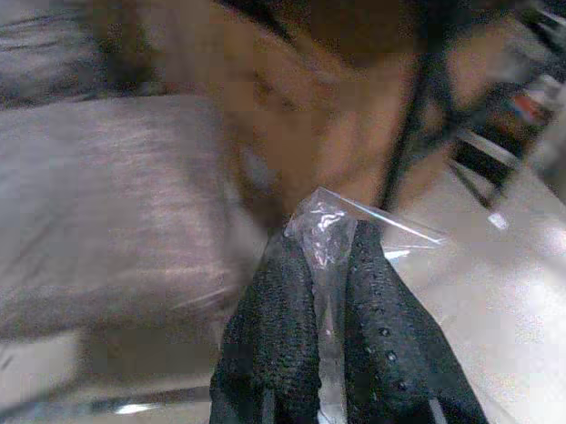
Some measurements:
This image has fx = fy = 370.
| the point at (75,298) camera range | 35.9 centimetres. |
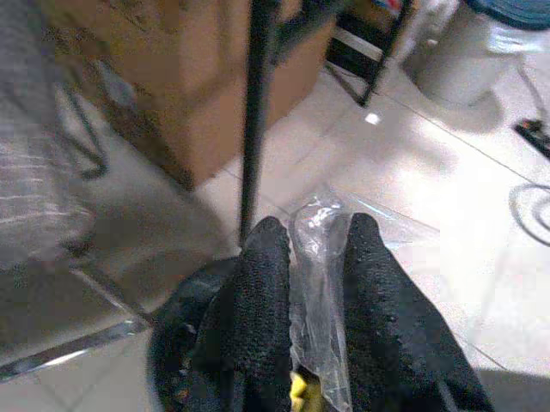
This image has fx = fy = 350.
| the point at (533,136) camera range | 103.6 centimetres. |
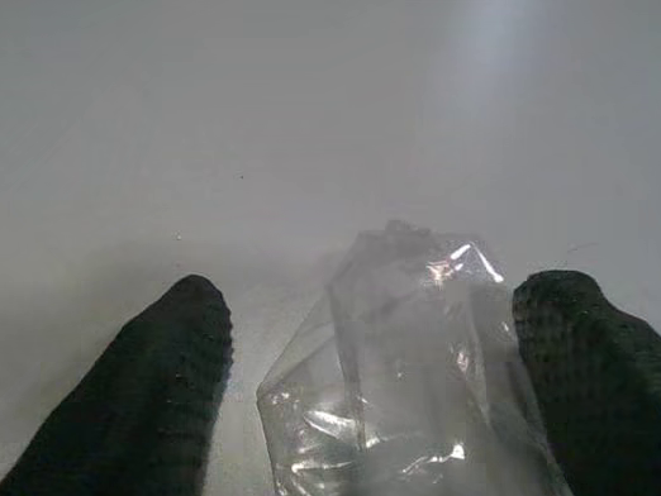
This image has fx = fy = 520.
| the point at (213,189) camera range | 14.0 centimetres. |
